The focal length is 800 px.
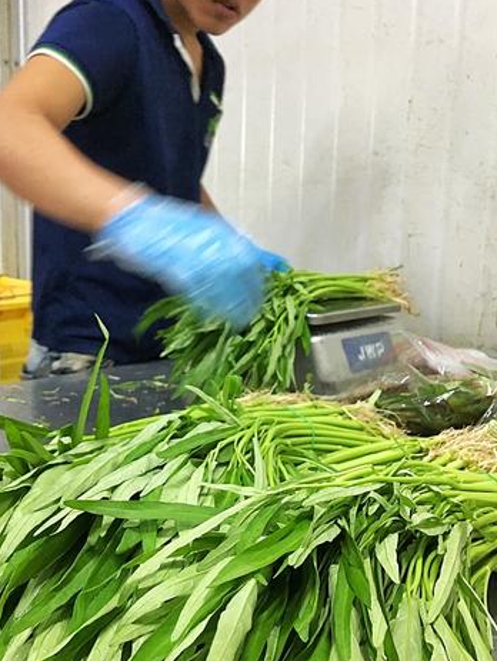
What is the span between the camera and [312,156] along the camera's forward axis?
7.44ft

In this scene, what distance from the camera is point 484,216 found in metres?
1.90

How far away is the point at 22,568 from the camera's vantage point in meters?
0.68

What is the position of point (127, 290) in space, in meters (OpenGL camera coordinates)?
(-0.26, 0.09, -1.71)

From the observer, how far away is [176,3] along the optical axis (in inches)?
67.1

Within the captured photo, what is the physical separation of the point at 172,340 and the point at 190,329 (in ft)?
0.17

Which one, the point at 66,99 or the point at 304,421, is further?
the point at 66,99

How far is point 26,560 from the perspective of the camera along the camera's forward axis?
69 cm

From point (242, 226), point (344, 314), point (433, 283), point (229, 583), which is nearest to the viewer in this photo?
point (229, 583)

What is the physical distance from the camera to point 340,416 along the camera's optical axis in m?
1.03

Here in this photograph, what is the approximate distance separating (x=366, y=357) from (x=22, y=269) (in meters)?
2.42

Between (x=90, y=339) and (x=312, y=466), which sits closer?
(x=312, y=466)

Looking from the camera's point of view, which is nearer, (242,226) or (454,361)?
(454,361)

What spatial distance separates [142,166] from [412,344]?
0.69 meters

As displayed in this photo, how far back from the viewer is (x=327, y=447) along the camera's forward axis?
3.06 feet

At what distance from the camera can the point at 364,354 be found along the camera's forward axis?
4.69ft

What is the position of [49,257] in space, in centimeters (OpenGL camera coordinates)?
(-43, 16, -172)

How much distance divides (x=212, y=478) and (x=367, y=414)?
1.01ft

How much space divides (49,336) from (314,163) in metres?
0.94

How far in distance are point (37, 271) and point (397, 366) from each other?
849mm

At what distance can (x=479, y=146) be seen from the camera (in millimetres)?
1887

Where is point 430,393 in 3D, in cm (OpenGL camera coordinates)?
(26, -9, -114)

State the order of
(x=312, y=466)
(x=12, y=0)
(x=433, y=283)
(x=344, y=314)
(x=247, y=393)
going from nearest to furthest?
1. (x=312, y=466)
2. (x=247, y=393)
3. (x=344, y=314)
4. (x=433, y=283)
5. (x=12, y=0)
